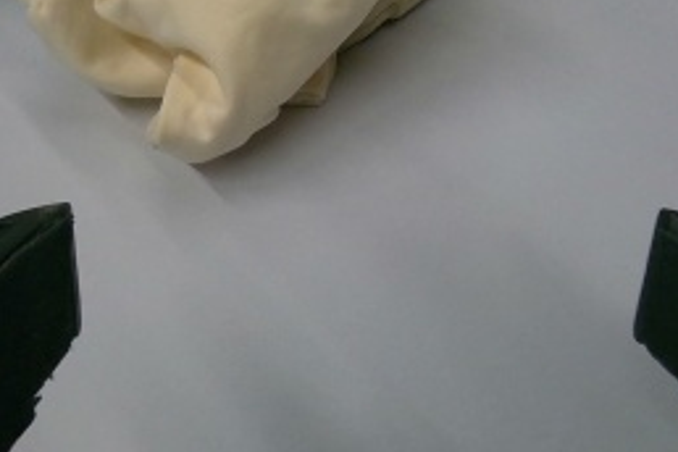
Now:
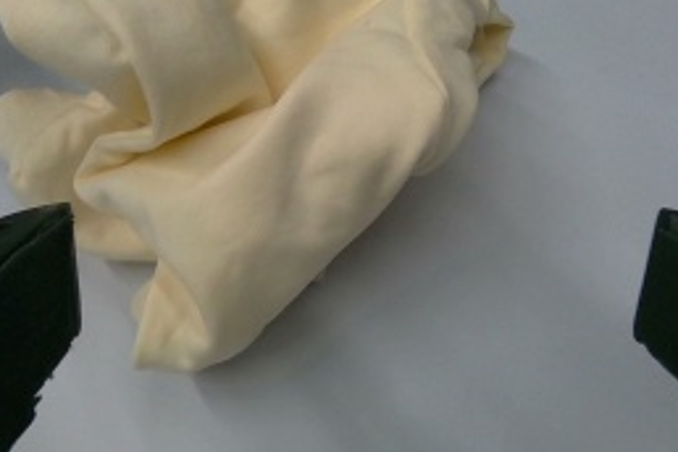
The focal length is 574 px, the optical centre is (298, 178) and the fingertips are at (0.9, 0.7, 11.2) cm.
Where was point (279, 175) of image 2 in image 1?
out of view
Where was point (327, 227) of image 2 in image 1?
[331, 5]
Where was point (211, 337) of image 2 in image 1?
[230, 105]
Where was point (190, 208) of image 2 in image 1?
out of view
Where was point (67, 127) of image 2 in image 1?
out of view
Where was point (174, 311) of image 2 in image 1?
[193, 93]
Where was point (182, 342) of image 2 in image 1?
[202, 118]
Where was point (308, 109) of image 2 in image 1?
out of view
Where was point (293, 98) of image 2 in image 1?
out of view
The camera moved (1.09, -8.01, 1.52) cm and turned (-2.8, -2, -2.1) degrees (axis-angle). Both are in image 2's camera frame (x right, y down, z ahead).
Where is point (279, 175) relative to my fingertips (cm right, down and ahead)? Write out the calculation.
Match in image 1: out of view, so can't triangulate
Depth ≈ 16.7 cm
Right of the camera = (x − centre x) × depth / focal length = (279 − 298) × 16.7 / 574 = -0.6 cm
Down from the camera = (y − centre y) × depth / focal length = (175 − 178) × 16.7 / 574 = -0.1 cm
Offset = (right, down, depth) − fingertips = (-0.6, -0.1, 16.7) − (0.9, 0.7, 11.2) = (-1.5, -0.8, 5.5) cm
Between the fingers? no
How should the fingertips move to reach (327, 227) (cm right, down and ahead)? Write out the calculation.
Match in image 1: (331, 5)
Lens distortion: small
Without the rotation = (331, 5) rotated by (2.8, 2, 2.1) degrees = (359, -25)
Disparity in y = -25 − 227 = -252 px
Pixels from centre = -25 − 178 = -203 px
Depth = (focal length × move down − pixels from centre × move ahead) / disparity = (574 × (-8.01) − (-203) × 1.52) / (-252) = (-4597.74 − (-308.56)) / (-252) = -4289.18 / (-252) = 17.0 cm
Right of the camera = (x − centre x) × depth / focal length = (327 − 298) × 17.0 / 574 = 0.9 cm
Down from the camera = (y − centre y) × depth / focal length = (227 − 178) × 17.0 / 574 = 1.5 cm
Offset = (right, down, depth) − fingertips = (0.9, 1.5, 17.0) − (0.9, 0.7, 11.2) = (0.0, 0.8, 5.8) cm
Between the fingers? no
